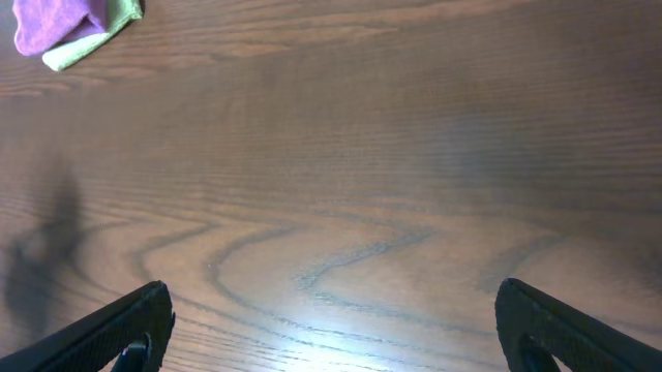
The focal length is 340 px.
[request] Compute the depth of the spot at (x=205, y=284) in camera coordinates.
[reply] 30.9 cm
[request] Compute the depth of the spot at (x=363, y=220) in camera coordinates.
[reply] 27.0 cm
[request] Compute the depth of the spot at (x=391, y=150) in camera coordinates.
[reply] 27.6 cm
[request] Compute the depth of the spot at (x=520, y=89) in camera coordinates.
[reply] 25.0 cm
